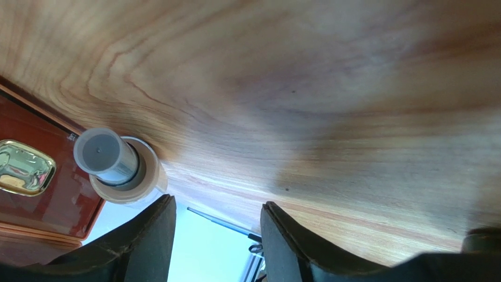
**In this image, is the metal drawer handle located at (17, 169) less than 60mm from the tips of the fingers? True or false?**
False

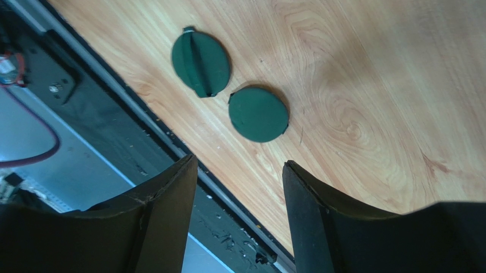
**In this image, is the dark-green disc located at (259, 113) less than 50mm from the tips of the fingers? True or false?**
False

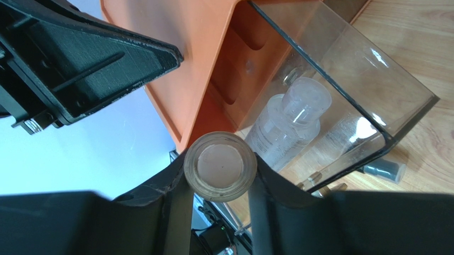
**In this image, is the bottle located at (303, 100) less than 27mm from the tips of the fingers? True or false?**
False

